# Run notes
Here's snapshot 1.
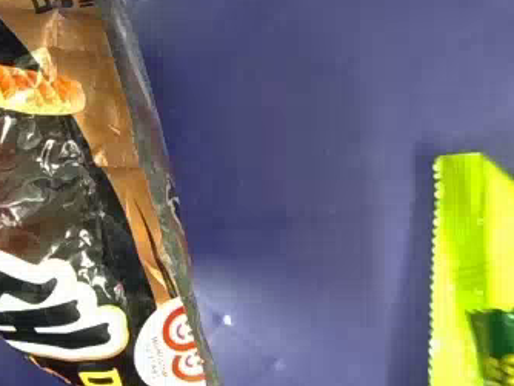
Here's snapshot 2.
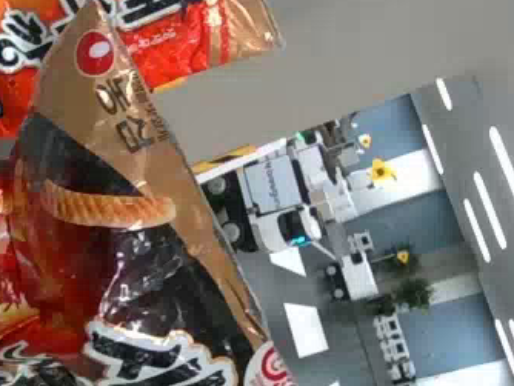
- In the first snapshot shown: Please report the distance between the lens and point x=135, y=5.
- 21.9 centimetres
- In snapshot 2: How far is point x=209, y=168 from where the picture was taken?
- 215.2 centimetres
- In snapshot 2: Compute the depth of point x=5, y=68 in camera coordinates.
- 26.5 centimetres
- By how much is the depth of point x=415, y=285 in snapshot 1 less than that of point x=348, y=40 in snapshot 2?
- 136.4 centimetres
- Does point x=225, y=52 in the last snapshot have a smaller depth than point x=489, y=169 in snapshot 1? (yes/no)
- no
